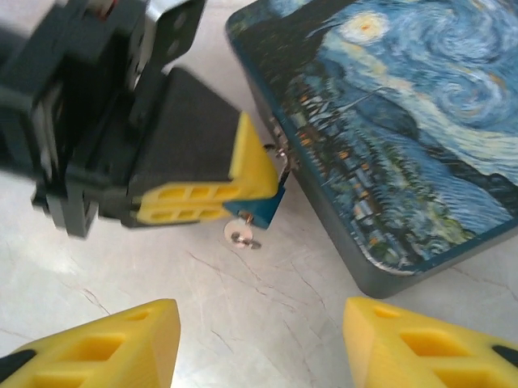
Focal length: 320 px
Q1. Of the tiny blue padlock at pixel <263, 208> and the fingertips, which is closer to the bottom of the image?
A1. The fingertips

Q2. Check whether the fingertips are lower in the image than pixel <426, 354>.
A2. Nope

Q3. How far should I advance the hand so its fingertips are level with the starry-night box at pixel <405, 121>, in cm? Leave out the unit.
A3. 6.1

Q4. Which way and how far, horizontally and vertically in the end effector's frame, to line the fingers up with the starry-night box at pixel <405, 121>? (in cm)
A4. right 5.9; up 4.3

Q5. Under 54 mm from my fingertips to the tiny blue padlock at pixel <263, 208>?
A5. Nope

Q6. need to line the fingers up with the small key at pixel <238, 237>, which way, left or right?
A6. left

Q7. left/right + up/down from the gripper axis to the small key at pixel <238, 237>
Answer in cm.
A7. left 1.3; down 4.2

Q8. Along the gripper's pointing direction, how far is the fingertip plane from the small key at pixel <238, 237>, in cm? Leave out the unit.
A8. 10.4

